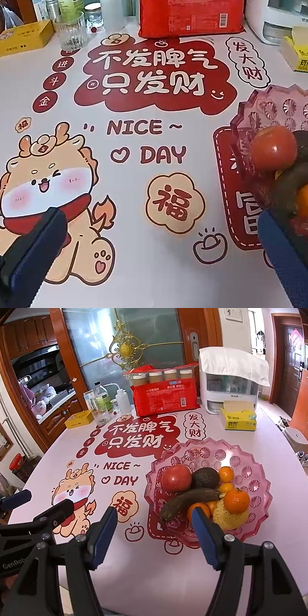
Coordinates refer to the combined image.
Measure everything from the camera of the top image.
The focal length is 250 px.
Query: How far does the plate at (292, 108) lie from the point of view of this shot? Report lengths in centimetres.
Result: Its depth is about 36.7 centimetres.
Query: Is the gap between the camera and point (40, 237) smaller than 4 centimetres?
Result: no
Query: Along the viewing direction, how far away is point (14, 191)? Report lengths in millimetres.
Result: 342 millimetres.
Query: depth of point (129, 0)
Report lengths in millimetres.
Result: I'd say 674 millimetres.
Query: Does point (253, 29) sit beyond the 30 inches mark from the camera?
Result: no
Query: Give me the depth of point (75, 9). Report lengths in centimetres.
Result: Depth: 57.6 centimetres.
